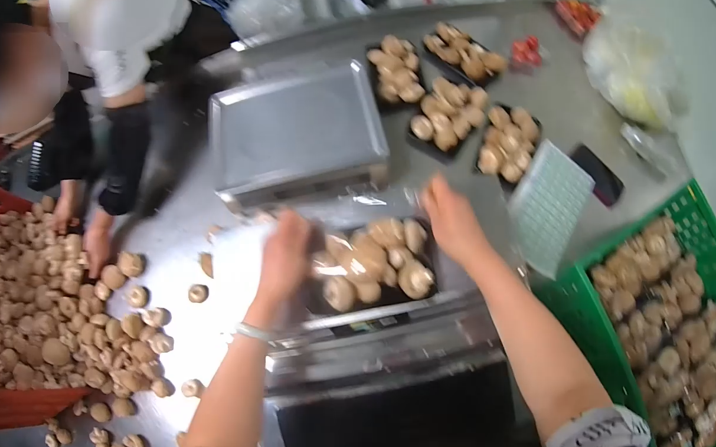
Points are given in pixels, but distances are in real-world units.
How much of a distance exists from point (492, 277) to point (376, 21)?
2.292ft

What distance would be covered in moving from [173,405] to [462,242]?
0.643 meters

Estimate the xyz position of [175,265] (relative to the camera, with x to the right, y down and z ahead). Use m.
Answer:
(-0.369, 0.087, 0.673)

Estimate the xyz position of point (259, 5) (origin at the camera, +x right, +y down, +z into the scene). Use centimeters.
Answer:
(-36.2, -82.3, 115.5)

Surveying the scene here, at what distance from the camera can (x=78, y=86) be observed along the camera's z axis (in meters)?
0.669

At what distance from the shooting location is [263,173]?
0.621m

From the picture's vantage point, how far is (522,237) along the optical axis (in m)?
0.646

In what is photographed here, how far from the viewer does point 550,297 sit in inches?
21.39

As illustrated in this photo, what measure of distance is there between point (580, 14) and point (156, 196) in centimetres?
112.7

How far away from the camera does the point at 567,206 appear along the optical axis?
0.644 meters

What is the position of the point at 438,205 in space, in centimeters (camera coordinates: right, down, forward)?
(10.3, -2.3, 46.1)

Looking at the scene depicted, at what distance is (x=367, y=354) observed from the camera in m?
0.487

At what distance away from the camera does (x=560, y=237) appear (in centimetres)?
63.7

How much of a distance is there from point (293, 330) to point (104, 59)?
22.00 inches

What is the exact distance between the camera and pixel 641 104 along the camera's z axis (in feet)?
1.868

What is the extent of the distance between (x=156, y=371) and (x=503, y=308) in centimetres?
64.1

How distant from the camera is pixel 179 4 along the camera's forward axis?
60.4cm

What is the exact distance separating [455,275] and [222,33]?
81.4cm
